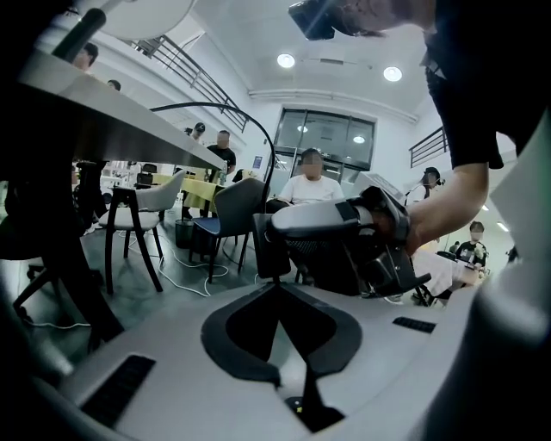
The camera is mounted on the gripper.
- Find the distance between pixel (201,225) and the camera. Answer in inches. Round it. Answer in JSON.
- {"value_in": 34}
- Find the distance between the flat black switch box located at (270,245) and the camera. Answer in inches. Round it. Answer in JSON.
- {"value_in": 4}
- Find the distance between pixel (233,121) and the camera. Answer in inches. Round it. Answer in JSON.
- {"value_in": 145}
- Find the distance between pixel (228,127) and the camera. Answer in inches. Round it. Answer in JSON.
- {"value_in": 133}
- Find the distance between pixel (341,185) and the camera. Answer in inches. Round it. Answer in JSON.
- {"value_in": 150}
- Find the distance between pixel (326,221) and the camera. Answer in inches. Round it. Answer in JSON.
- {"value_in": 4}
